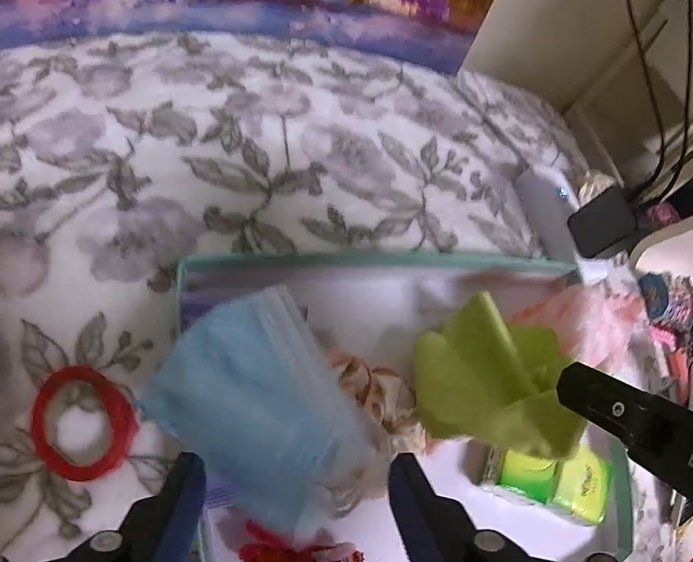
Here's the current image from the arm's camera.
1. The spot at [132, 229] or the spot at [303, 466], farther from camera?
the spot at [132, 229]
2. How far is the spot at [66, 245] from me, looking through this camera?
21.0 centimeters
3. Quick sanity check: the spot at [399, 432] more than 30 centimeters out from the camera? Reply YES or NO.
NO
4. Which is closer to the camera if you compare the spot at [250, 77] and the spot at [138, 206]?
the spot at [138, 206]
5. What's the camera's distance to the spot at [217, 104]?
29.7 centimeters
